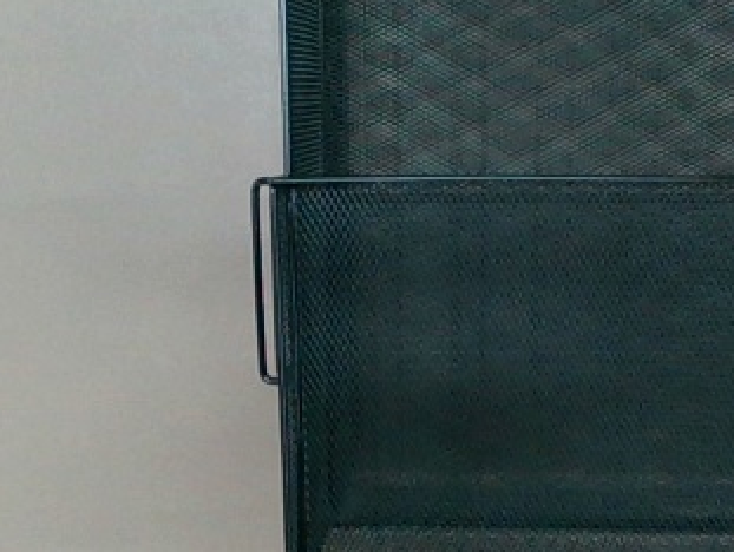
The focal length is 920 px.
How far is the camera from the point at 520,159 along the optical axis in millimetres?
507

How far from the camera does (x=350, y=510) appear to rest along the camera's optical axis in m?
0.547

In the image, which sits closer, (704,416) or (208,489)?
(704,416)

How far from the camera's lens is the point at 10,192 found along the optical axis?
1.798 feet

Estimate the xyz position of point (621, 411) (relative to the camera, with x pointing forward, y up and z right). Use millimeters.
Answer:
(525, -80, 150)

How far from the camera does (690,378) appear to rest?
1.690 ft

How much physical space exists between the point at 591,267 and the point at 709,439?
125 mm

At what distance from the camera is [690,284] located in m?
0.505

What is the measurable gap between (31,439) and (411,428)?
23.1cm

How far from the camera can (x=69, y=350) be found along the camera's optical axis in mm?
562

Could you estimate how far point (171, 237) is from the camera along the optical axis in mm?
541

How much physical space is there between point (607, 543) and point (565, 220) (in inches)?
6.94

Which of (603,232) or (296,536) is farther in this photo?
(603,232)

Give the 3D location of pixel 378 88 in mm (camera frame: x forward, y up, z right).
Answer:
(510, 105, 7)

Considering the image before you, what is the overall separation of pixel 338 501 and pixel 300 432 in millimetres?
150

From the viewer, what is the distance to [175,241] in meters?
0.541

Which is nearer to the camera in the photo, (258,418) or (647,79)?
(647,79)
